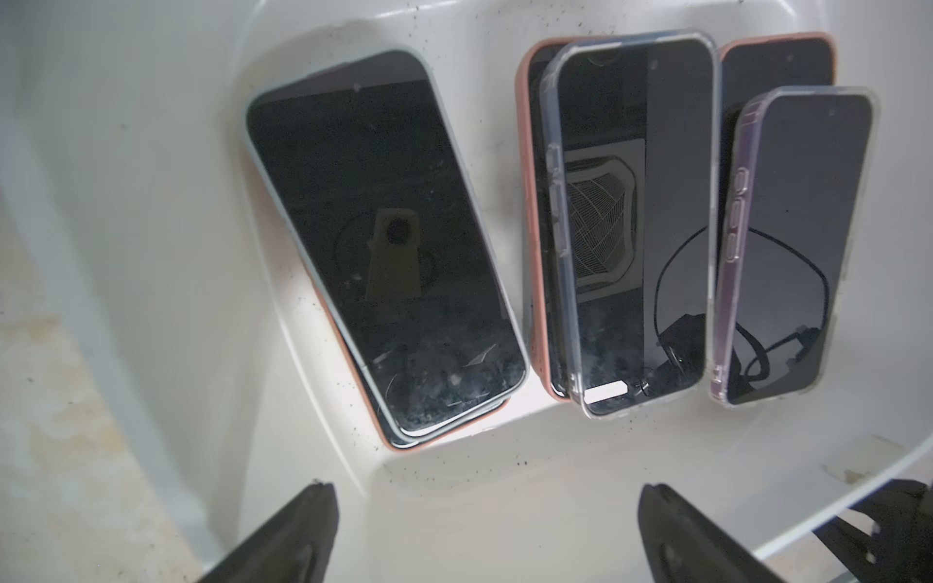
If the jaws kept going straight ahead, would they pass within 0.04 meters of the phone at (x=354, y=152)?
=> No
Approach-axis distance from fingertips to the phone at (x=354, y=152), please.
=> Approximately 0.071 meters.
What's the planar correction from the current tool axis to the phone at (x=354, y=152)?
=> 0.045 meters left and 0.080 meters up.
